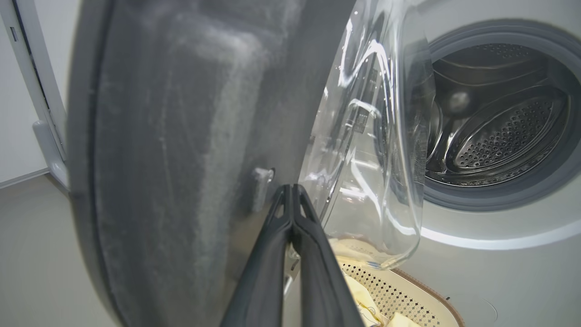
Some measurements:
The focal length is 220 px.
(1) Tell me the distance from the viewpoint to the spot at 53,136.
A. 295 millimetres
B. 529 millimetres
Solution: B.
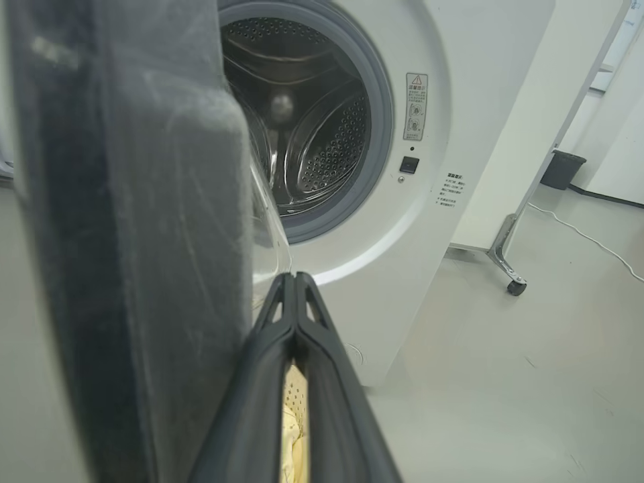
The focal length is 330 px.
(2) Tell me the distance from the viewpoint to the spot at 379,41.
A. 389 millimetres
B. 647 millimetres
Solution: A.
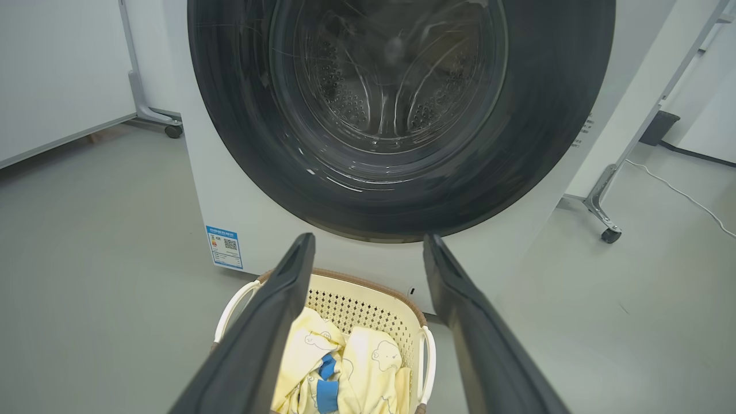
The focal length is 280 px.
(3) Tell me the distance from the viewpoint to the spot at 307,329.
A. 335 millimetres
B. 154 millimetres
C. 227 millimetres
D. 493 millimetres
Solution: D.
